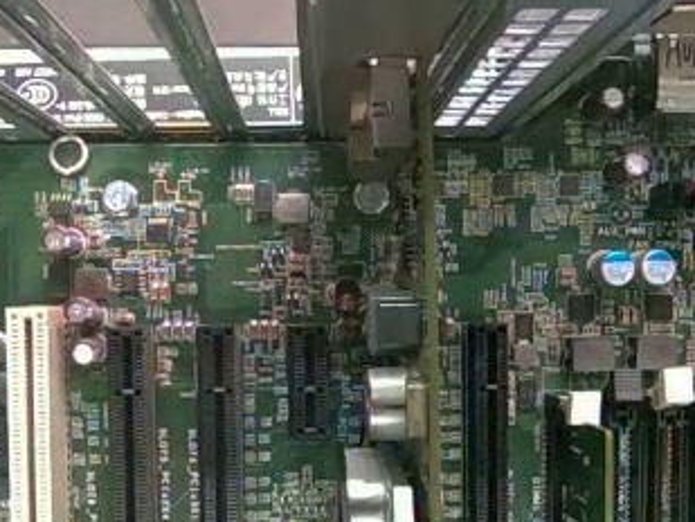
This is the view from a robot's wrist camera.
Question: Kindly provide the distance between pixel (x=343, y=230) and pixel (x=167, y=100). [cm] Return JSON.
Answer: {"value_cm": 5.3}

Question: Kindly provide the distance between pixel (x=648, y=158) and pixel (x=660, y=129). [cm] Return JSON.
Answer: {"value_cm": 0.8}

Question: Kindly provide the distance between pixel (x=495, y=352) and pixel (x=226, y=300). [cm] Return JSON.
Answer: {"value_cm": 6.4}

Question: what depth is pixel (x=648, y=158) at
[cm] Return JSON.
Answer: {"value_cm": 20.8}

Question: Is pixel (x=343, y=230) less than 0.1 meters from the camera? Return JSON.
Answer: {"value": false}

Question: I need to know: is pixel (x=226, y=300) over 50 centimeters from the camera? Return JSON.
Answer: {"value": false}

